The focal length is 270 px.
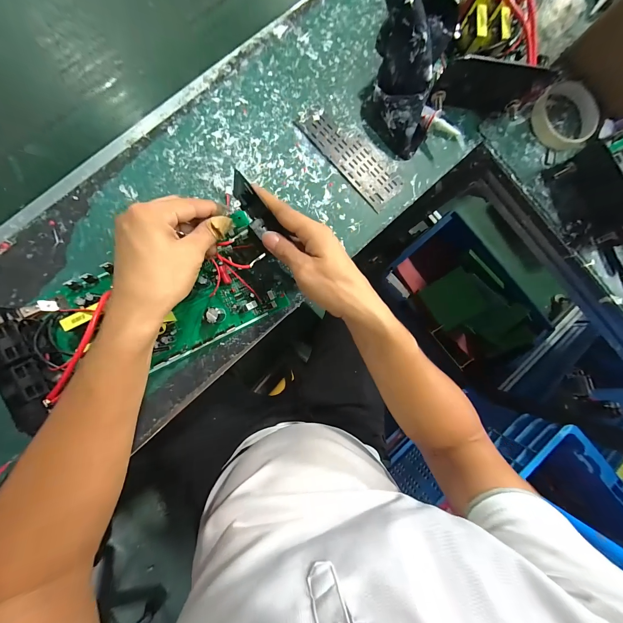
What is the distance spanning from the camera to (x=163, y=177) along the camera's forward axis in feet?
1.061

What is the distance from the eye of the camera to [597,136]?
370 millimetres

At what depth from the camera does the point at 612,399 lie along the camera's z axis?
0.999 meters

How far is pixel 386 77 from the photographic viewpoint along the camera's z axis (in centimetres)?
32.6

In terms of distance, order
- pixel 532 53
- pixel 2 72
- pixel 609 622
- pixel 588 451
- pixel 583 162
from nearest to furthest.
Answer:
pixel 609 622 → pixel 532 53 → pixel 583 162 → pixel 588 451 → pixel 2 72

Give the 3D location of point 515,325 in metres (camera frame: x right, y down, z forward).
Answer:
(0.656, 0.045, 0.869)

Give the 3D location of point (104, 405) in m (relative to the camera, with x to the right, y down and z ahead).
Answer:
(-0.163, 0.074, 0.213)

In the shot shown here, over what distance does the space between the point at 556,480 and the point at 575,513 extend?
0.286 ft

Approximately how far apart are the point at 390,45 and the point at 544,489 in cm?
91.1

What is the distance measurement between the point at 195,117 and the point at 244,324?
25.8cm

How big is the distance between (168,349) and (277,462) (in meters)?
0.204

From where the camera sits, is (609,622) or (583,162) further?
(583,162)

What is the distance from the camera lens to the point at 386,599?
180 mm

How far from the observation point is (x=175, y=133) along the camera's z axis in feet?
1.068

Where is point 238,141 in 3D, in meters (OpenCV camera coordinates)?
(-0.091, -0.210, 0.334)

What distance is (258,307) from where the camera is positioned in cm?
33.2

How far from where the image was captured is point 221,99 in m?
0.332

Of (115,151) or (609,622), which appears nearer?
(609,622)

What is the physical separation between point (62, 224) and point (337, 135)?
0.344 metres

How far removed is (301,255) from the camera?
248mm

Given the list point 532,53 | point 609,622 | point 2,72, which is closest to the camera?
point 609,622

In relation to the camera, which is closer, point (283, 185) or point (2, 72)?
point (283, 185)

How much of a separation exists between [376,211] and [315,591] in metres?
0.379
